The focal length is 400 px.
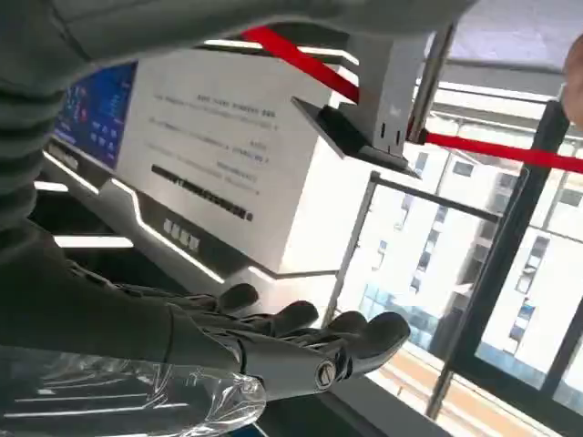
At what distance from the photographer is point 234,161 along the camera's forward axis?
12.438ft

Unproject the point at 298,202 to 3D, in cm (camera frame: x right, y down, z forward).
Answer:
(5.9, -13.4, 333.1)

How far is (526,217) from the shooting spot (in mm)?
3073

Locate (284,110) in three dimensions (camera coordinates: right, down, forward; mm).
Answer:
(-59, -949, 3475)

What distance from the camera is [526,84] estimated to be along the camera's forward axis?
2.993m

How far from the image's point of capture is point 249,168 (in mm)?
3672

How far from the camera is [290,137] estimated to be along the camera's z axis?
3420mm

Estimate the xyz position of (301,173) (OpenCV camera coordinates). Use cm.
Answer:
(8.2, -38.0, 333.2)

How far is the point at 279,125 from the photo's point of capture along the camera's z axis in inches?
137.75

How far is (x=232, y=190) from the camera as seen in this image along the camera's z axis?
12.426 feet

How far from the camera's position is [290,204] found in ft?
11.094

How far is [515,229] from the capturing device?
10.164ft
